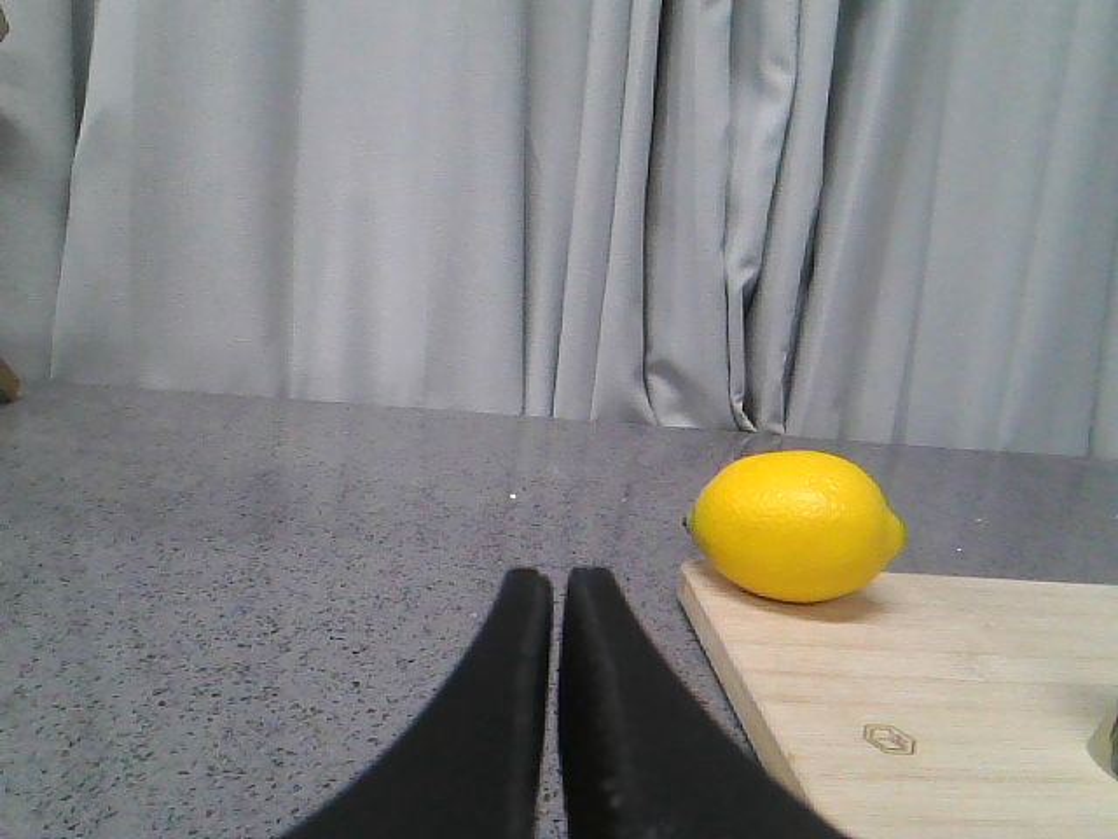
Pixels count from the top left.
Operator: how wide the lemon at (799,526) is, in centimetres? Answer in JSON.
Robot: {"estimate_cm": 7.5}
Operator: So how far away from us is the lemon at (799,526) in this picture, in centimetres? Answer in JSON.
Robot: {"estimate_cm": 35.6}
